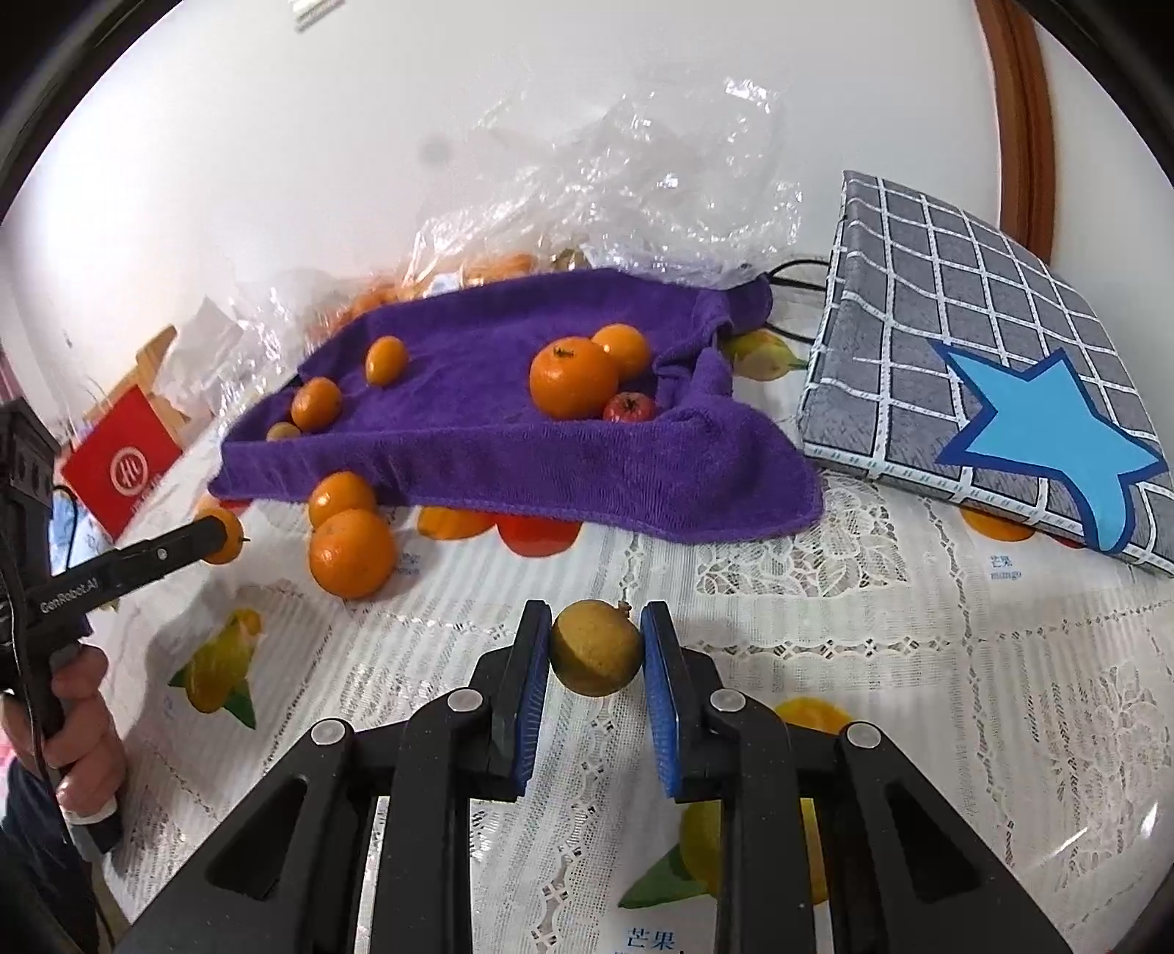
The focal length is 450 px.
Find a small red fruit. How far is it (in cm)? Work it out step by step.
Pixel: (629, 408)
Endpoints: (604, 407), (654, 407)
Size in pixels = 654 - 604 = 50 px
Physical size ~ 2.2 cm
Depth = focal length * physical size / size in pixels = 450 * 2.2 / 50 = 19.8 cm
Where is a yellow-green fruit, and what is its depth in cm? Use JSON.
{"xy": [596, 647], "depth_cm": 10.7}
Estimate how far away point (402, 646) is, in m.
0.15
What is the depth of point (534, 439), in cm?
16.9
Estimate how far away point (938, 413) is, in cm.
15.6
